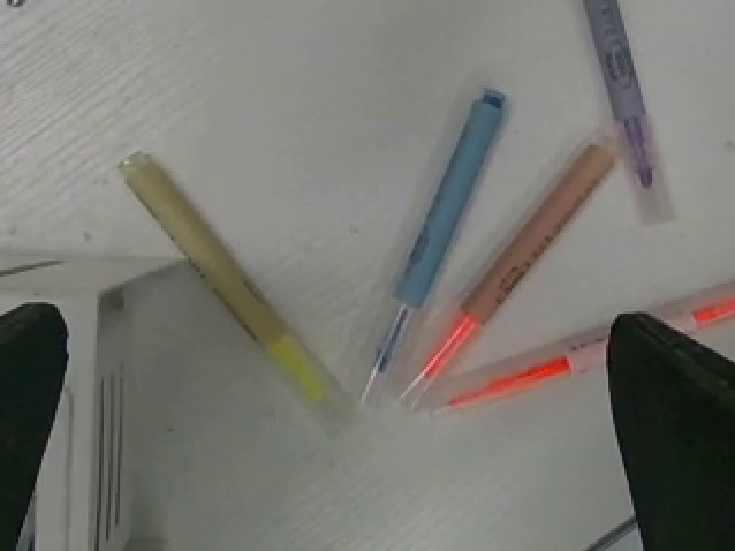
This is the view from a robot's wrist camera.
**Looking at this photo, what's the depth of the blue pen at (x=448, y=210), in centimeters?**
Estimated at 31 centimeters.

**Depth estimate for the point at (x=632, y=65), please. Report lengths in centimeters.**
I'd say 32 centimeters.

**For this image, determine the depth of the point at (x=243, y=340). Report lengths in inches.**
13 inches or so.

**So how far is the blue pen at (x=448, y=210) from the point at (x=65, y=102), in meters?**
About 0.14 meters apart.

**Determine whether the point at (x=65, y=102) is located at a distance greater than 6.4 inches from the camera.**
yes

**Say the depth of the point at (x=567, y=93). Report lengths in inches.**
Maybe 13 inches.

